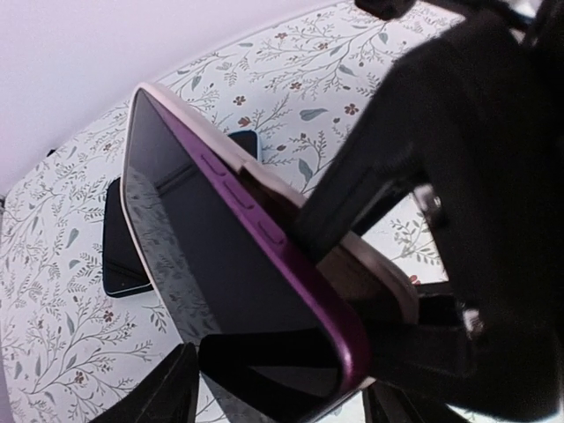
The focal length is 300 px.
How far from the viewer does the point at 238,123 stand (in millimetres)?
350

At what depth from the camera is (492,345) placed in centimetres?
3.4

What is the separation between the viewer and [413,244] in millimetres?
249

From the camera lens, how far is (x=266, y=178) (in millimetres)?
77

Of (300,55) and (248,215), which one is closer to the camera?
(248,215)

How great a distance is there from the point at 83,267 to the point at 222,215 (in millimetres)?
345

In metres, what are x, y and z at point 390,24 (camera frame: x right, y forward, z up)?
(0.171, 0.381, 0.281)

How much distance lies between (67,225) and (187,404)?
38.3 centimetres

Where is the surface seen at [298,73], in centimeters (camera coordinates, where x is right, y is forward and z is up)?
(2.5, 36.7, 17.5)

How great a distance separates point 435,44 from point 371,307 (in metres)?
0.058

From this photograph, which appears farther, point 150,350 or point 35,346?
point 35,346

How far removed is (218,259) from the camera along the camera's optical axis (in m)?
0.075

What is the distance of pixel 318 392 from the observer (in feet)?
0.176

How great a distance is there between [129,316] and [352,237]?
0.292 m

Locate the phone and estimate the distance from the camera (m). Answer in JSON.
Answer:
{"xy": [219, 264], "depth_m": 0.074}

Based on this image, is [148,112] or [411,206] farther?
[411,206]

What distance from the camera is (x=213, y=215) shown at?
7.3cm

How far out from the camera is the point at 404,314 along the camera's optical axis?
0.062 metres
